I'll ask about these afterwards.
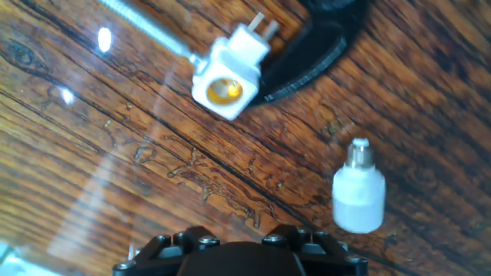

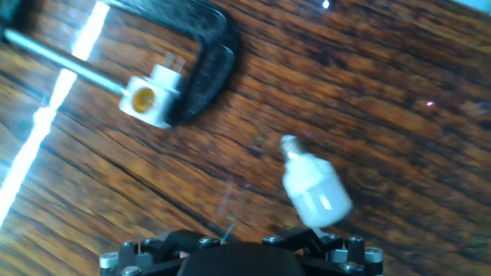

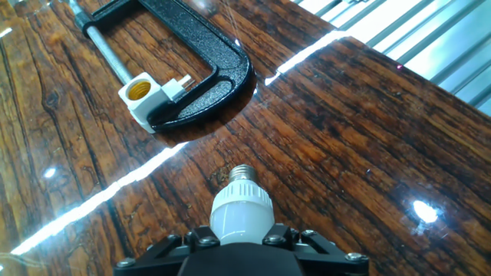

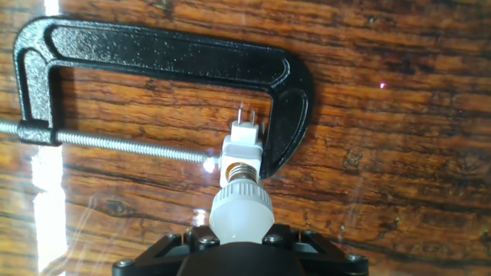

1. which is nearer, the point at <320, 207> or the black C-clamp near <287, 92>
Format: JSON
{"estimate": "black C-clamp near <287, 92>"}
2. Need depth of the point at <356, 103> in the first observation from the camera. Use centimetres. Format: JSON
{"estimate_cm": 32.3}
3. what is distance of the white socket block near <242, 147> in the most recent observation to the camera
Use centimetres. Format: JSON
{"estimate_cm": 35.3}
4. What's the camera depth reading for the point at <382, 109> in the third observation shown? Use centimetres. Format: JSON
{"estimate_cm": 33.1}
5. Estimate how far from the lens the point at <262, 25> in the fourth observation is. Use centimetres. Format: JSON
{"estimate_cm": 32.5}
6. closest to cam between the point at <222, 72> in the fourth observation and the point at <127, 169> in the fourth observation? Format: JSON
{"estimate": "point at <222, 72> in the fourth observation"}
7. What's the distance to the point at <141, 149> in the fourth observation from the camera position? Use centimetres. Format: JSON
{"estimate_cm": 36.6}
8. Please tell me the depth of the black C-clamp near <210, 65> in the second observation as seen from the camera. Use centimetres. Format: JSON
{"estimate_cm": 36.6}
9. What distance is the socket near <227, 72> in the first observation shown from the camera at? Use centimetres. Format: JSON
{"estimate_cm": 25.4}
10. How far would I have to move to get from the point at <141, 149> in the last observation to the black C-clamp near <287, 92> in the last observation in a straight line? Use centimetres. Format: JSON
{"estimate_cm": 16.4}
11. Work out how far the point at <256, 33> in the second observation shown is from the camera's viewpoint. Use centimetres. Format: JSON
{"estimate_cm": 37.3}
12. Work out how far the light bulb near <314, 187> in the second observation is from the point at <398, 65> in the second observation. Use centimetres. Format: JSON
{"estimate_cm": 15.5}
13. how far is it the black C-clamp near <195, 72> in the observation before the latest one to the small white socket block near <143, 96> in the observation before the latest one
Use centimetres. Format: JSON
{"estimate_cm": 8.6}
